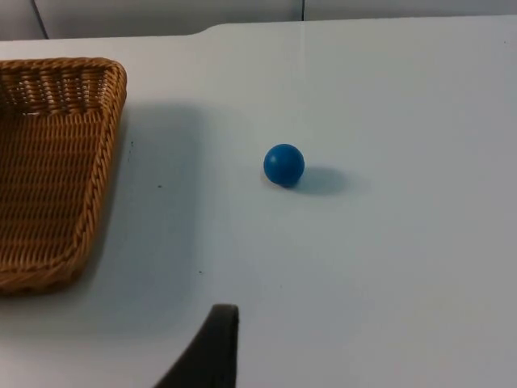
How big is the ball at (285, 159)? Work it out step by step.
Real size: about 4.2 cm
Opposite edges: (275, 183), (292, 145)
Size in the image = sqrt((292 - 275)^2 + (183 - 145)^2) = 42 px
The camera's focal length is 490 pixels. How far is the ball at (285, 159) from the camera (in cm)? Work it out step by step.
Distance from the camera = focal length * real size / size in the image = 490 * 4.2 / 42 = 49.0 cm
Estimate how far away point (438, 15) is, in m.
0.766
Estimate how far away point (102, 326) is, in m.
0.419
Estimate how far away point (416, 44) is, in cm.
68.7
